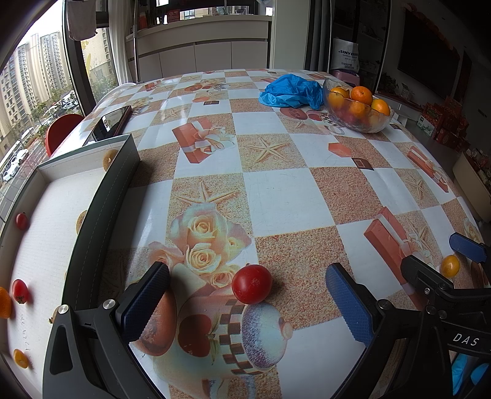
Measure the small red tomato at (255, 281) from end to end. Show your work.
True span ~ 2.3 cm
Endpoints: (234, 295), (270, 273)
Span in pixels = sqrt((270 - 234)**2 + (295 - 273)**2) = 42 px
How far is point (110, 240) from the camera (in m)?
0.124
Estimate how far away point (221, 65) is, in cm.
118.9
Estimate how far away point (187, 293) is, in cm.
10.6
